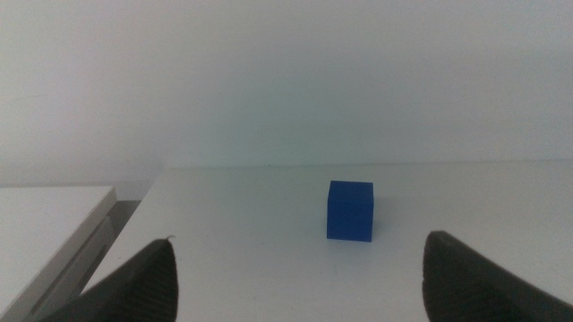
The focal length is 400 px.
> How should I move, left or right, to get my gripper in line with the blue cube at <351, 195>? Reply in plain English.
The blue cube at <351, 195>? right.
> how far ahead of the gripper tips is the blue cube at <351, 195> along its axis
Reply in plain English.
Looks like 30.9 cm.
